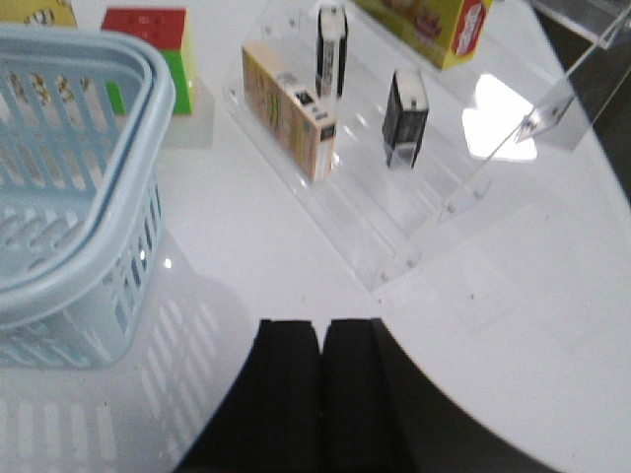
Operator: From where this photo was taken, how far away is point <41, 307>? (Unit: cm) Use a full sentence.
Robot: Point <41, 307> lies at roughly 23.3 cm from the camera.
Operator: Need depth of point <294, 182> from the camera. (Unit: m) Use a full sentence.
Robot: Point <294, 182> is at a depth of 0.525 m.
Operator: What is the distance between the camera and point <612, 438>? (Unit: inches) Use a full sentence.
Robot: The distance from the camera to point <612, 438> is 15.3 in.
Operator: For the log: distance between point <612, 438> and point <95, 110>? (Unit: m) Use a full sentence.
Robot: The distance separating point <612, 438> and point <95, 110> is roughly 0.491 m.
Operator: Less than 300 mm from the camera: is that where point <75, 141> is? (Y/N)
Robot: N
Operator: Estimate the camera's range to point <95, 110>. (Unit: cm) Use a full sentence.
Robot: The camera is separated from point <95, 110> by 39.8 cm.
